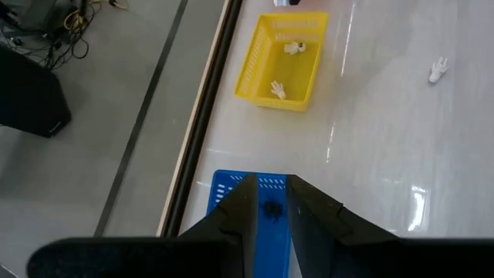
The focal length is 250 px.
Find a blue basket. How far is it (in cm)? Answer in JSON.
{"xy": [272, 259], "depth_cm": 33.4}
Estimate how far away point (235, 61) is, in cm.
46.7
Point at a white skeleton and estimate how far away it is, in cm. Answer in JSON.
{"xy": [440, 68], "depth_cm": 32.7}
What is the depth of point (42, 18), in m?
2.53
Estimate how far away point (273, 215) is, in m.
0.35
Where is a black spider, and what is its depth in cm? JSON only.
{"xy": [272, 207], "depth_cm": 35.2}
